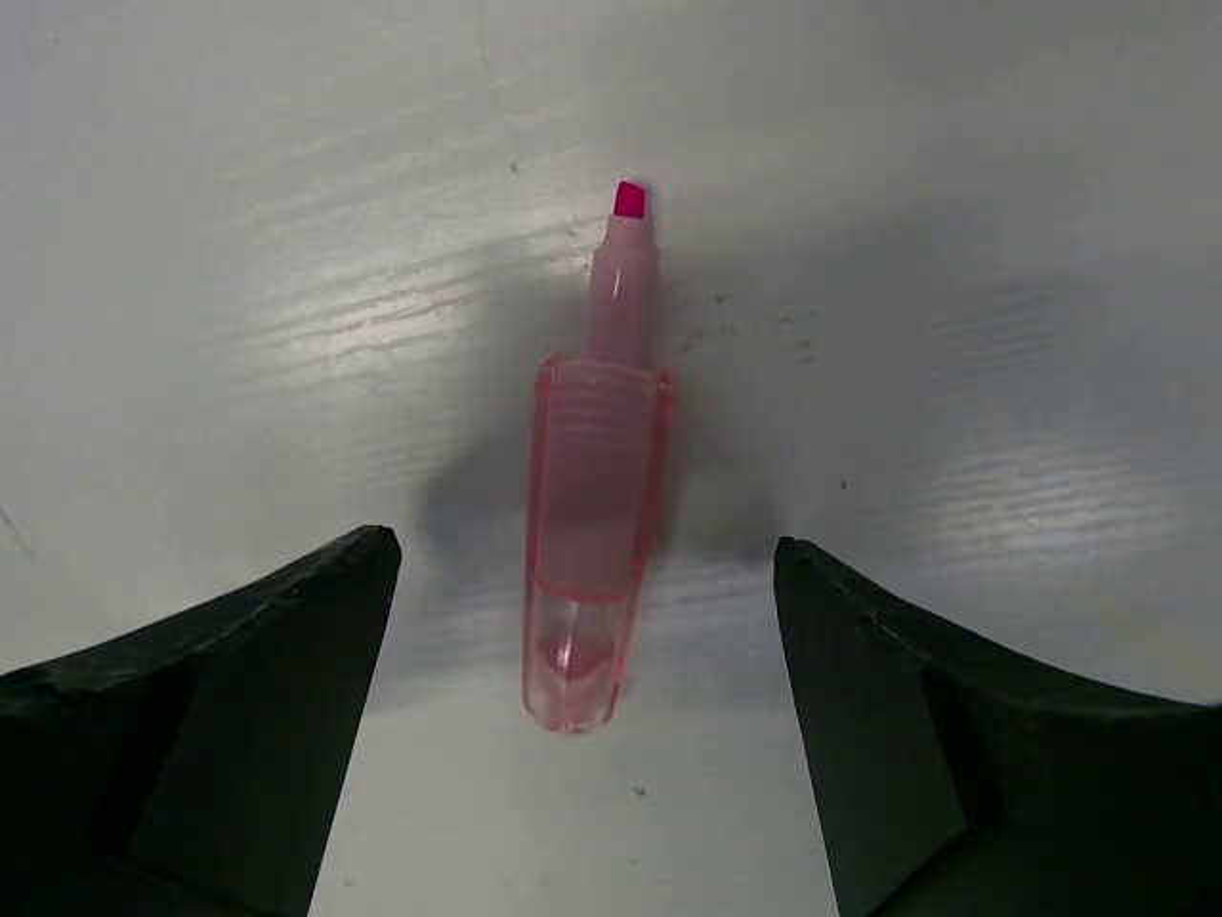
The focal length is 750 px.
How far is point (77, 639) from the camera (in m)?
0.185
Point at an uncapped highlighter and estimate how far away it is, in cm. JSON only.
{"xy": [589, 554], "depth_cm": 15.4}
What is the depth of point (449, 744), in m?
0.184
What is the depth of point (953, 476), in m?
0.150
